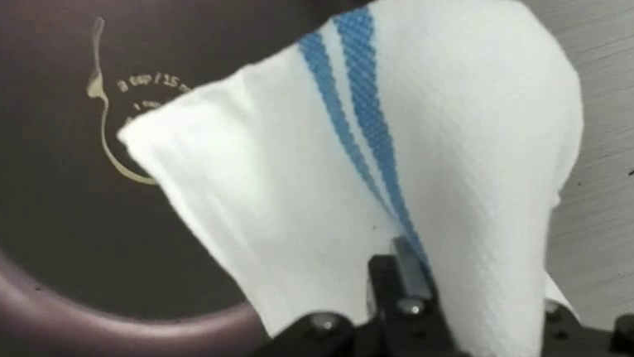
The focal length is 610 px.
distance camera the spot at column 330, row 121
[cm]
15.8

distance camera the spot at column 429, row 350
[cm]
10.8

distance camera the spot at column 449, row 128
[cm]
13.1

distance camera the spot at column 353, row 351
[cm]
11.6

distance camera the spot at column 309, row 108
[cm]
16.2

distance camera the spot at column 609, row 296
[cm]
37.7

